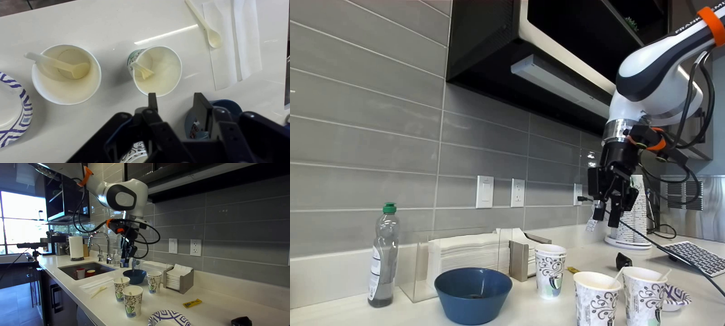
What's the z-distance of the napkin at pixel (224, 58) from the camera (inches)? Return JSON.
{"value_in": 17.9}
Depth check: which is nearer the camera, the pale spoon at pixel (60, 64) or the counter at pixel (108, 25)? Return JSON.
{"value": "pale spoon"}
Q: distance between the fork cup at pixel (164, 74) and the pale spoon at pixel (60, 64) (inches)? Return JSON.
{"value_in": 7.3}
